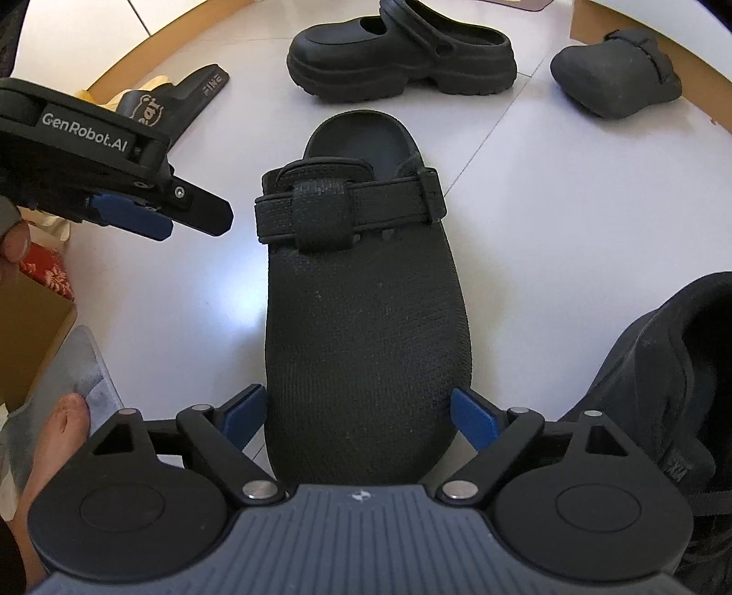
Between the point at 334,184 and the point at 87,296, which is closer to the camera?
the point at 334,184

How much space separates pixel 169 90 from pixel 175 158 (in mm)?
191

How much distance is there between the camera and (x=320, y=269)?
0.448 ft

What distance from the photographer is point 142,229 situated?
0.177 meters

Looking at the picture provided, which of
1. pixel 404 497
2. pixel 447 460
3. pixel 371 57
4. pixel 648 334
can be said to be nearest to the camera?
pixel 404 497

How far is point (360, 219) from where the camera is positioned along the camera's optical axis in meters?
0.140

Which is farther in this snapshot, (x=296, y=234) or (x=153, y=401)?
(x=153, y=401)

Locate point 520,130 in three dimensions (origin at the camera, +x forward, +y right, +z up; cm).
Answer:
(27.3, 15.5, 17.8)

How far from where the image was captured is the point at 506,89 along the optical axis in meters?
0.301

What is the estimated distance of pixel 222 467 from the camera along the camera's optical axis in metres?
0.061

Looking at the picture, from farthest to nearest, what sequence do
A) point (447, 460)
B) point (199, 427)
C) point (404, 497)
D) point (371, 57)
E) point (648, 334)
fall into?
point (371, 57) → point (447, 460) → point (648, 334) → point (199, 427) → point (404, 497)

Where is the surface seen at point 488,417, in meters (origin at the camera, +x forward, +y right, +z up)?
(0.100, 0.040, -0.034)

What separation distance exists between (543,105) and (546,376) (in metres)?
0.297

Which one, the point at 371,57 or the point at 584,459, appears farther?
the point at 371,57

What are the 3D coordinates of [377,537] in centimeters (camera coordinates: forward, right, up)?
(4.5, 0.2, -3.6)

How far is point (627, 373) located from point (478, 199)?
17.7 centimetres

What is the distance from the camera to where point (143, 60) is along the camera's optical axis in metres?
0.553

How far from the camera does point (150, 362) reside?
248 millimetres

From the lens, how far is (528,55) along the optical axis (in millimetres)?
330

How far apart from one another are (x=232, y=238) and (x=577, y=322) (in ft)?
0.932

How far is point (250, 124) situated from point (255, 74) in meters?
0.158

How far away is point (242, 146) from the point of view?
33.4 centimetres

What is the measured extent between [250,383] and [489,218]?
216 millimetres
